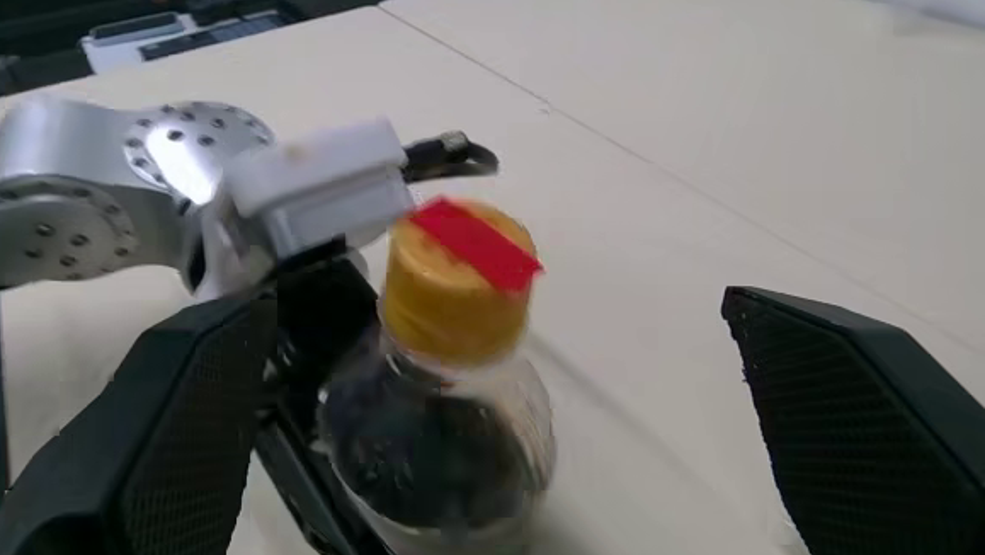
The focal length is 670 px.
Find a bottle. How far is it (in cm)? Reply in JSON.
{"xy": [434, 416], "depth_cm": 14.2}
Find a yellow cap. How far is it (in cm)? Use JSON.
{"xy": [443, 312], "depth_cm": 12.0}
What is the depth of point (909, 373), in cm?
6.9
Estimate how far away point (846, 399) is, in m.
0.073
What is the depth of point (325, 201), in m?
0.162
